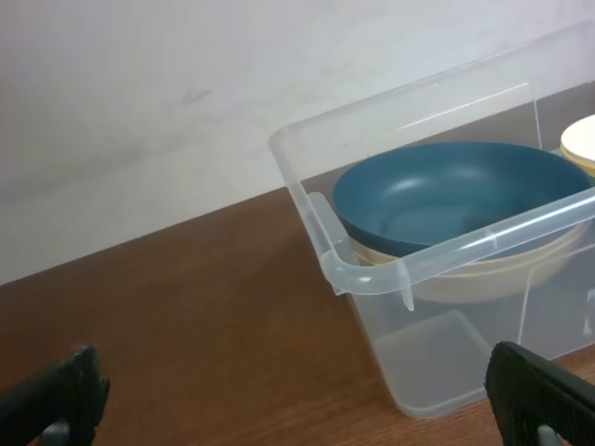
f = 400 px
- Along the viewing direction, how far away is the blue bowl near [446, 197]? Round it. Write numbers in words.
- Forty-one centimetres.
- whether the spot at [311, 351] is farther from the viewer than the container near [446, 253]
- Yes.
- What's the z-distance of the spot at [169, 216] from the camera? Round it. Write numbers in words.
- Sixty-three centimetres.
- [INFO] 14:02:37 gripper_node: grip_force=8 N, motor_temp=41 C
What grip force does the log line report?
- The log line reports a grip force of 8 N.
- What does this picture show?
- A clear plastic bin holding a blue bowl and cream-coloured dishes sits on a brown surface by a pale wall, with black gripper fingers at the bottom edge.
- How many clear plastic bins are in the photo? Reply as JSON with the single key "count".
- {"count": 1}
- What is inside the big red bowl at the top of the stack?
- The bowl is blue, not red, and looks empty.
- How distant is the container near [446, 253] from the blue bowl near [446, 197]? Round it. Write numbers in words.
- Twenty-five centimetres.
